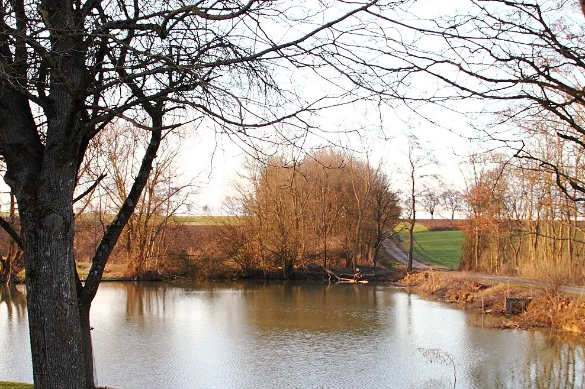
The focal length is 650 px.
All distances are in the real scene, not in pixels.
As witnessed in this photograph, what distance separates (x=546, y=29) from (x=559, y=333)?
15.7 metres

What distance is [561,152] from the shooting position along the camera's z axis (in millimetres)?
21415

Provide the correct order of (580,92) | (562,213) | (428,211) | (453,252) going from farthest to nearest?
(453,252) → (428,211) → (562,213) → (580,92)

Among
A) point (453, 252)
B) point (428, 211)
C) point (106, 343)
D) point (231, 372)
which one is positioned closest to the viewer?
point (231, 372)

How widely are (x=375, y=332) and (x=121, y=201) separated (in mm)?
18642

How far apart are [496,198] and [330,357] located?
1997 cm

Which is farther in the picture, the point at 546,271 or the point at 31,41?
the point at 546,271

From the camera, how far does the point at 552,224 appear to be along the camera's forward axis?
101 feet

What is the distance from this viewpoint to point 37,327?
5.23 metres

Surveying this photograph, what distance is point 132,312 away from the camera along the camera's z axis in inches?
944

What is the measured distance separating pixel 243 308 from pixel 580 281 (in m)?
14.7

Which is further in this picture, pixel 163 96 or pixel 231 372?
pixel 231 372

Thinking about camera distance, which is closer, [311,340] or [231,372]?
[231,372]

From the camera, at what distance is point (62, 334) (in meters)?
5.25

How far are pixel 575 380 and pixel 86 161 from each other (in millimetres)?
11526

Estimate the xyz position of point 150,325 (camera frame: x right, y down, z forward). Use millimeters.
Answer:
(-4496, 4200, 20811)

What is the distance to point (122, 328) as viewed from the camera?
1989cm

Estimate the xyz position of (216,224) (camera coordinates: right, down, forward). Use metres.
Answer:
(-4.59, 1.90, 39.83)

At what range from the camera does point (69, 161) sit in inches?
214

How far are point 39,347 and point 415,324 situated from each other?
704 inches

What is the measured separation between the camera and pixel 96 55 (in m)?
5.71

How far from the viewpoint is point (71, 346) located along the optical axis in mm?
5315

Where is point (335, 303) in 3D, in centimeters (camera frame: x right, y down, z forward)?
(184, 467, 2750)
